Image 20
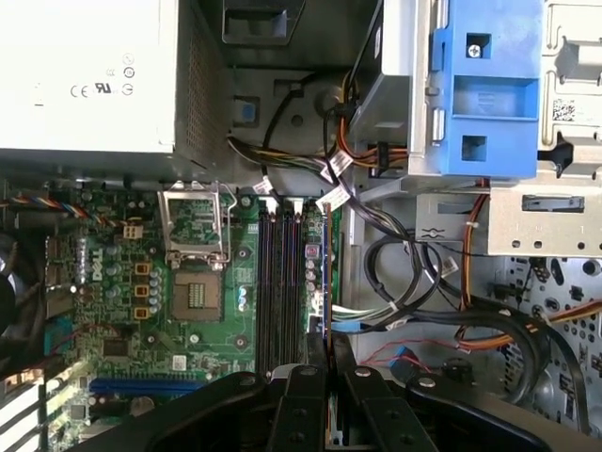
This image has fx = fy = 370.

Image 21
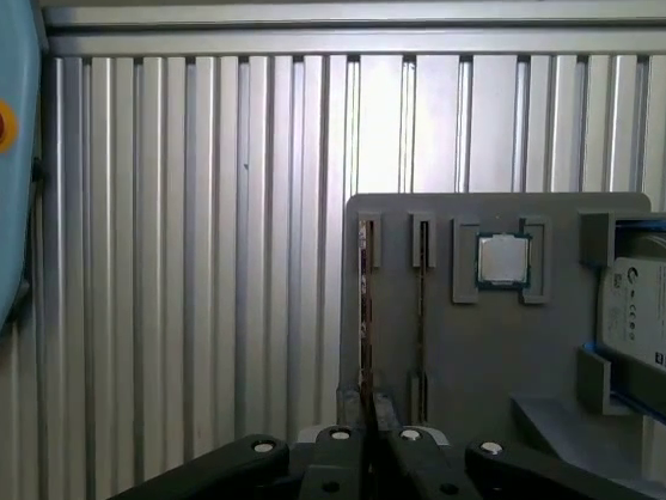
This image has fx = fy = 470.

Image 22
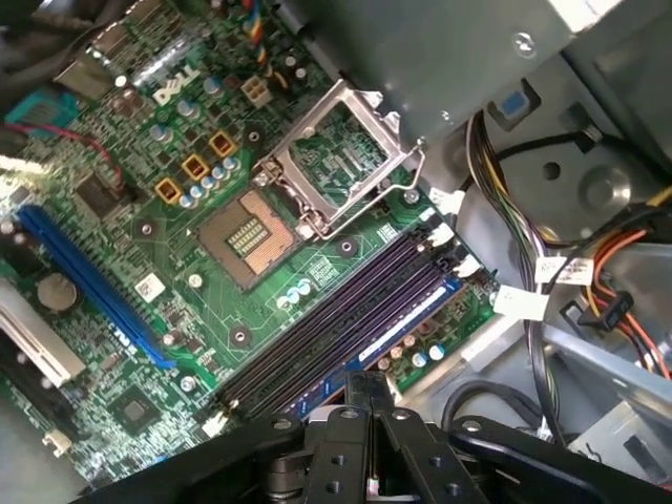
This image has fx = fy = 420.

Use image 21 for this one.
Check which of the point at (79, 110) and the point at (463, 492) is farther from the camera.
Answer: The point at (79, 110).
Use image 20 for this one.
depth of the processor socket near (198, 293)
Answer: 31.0 centimetres.
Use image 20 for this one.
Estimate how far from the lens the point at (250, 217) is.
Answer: 30.9 centimetres.
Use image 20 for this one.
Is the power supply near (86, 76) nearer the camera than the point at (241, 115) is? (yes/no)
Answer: Yes.
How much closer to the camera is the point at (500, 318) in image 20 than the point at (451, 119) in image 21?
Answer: 8.7 centimetres.
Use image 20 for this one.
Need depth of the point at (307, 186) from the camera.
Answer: 31.6 centimetres.
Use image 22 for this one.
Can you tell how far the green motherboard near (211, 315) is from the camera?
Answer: 22.4 centimetres.
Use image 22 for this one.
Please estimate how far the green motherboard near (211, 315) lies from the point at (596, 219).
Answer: 22.2 centimetres.
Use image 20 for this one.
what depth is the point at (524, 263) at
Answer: 30.5 centimetres.
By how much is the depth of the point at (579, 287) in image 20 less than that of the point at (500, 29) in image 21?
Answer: 8.4 centimetres.
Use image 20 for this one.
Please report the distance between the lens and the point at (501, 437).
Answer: 8.5 centimetres.
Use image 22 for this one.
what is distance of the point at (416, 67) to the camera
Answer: 14.2 centimetres.
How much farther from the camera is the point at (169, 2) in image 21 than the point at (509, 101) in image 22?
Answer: 12.4 centimetres.
